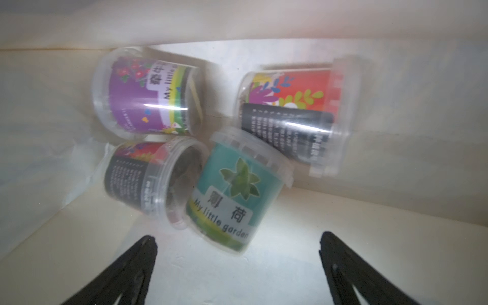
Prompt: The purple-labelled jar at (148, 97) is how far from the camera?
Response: 5 inches.

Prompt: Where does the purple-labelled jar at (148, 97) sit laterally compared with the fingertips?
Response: Left by 3 inches.

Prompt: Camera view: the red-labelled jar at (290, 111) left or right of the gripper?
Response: Right.

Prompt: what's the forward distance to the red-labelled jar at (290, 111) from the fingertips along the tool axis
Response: 2 inches.

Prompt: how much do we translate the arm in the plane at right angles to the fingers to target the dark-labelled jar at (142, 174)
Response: Left by 3 inches, up by 1 inch.

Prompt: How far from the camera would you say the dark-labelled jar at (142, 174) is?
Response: 5 inches.

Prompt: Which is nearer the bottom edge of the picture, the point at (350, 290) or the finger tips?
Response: The point at (350, 290) is nearer the bottom of the picture than the finger tips.

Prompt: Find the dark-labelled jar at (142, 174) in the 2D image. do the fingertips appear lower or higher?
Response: In the 2D image, the fingertips appear lower than the dark-labelled jar at (142, 174).

